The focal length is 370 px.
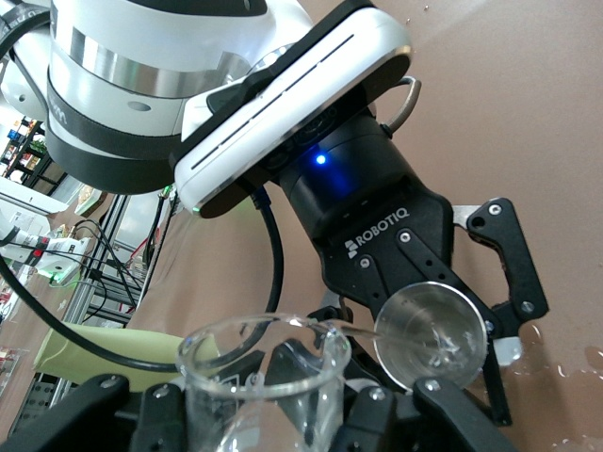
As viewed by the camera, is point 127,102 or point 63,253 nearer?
point 127,102

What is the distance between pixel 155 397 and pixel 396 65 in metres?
0.139

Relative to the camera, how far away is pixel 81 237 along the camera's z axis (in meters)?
1.460

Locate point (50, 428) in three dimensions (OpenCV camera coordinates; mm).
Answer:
(-60, 48, 86)

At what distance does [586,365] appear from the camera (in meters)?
0.243

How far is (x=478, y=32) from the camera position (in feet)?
1.490

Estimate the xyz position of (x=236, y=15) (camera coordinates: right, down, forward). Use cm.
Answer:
(-3.8, -11.9, 20.3)

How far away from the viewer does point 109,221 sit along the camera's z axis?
144.5 centimetres

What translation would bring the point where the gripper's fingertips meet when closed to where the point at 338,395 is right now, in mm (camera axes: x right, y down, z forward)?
(22, -5, -46)

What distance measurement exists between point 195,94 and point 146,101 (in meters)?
0.030

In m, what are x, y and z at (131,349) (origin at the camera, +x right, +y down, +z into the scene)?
(-0.159, 0.113, 0.334)

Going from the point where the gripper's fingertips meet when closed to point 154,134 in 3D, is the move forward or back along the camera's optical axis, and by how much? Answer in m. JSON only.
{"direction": "forward", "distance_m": 0.086}

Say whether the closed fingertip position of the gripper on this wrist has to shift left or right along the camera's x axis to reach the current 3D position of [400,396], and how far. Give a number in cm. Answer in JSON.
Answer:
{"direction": "right", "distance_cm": 4.1}

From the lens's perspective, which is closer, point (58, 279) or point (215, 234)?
point (215, 234)

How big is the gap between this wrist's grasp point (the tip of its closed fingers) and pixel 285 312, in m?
0.311

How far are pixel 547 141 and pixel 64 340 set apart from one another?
45.7 cm

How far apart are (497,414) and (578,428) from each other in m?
0.114

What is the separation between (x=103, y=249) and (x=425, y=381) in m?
1.521

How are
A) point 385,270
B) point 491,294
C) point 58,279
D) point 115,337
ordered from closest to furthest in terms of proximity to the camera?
point 385,270 < point 491,294 < point 115,337 < point 58,279

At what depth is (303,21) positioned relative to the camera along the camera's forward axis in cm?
23.1

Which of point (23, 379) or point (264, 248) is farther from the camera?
point (23, 379)

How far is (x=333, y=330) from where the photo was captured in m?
0.164

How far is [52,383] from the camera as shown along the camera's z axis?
120.3 centimetres

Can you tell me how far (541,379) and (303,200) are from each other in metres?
0.222

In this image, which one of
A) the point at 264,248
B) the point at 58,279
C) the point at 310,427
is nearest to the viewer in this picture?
the point at 310,427

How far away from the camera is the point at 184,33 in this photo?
19.8cm

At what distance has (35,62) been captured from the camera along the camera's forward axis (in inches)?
11.90
